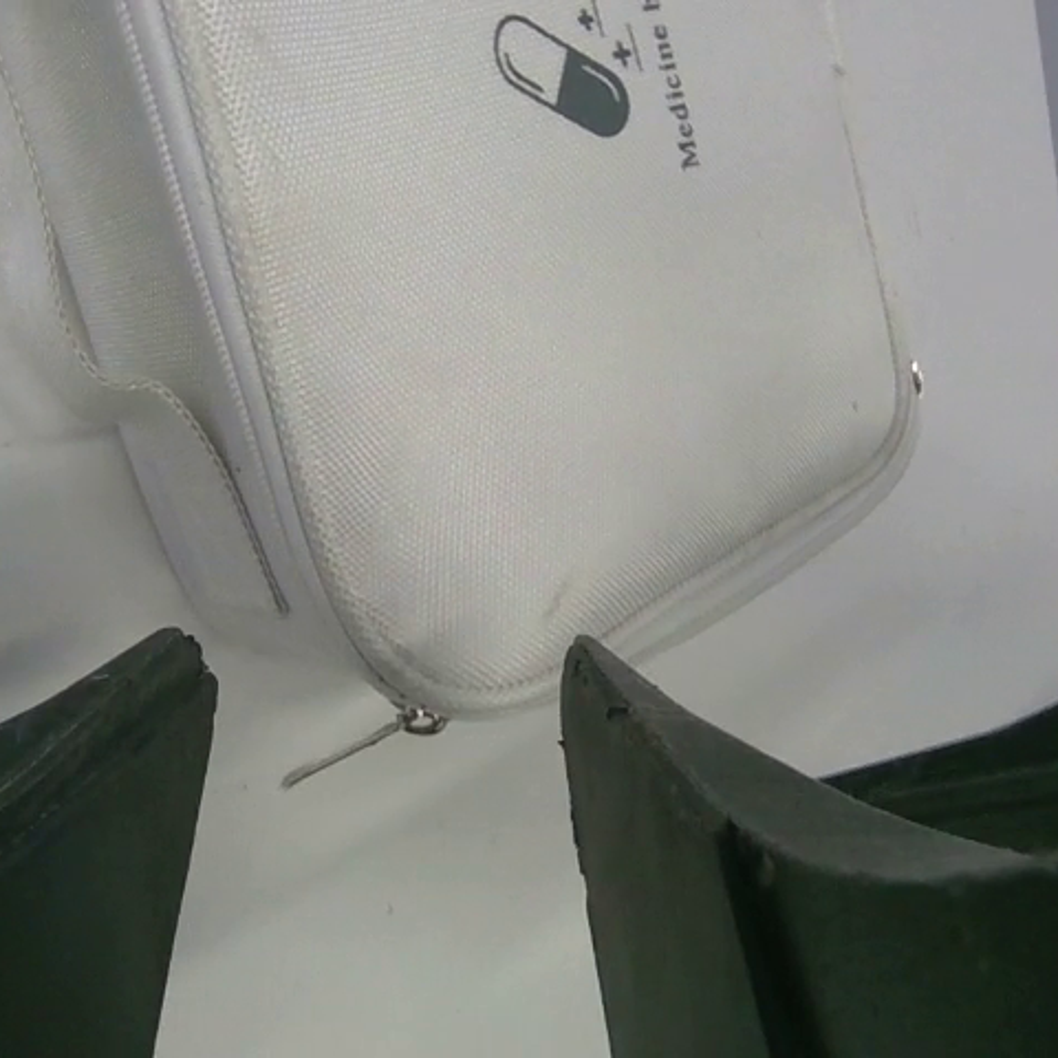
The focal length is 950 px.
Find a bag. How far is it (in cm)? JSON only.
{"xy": [455, 296], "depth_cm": 19.6}
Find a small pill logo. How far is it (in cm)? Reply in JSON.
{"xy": [545, 67], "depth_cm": 21.2}
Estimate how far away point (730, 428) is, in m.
0.243
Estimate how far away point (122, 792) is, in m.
0.104
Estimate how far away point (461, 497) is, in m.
0.192
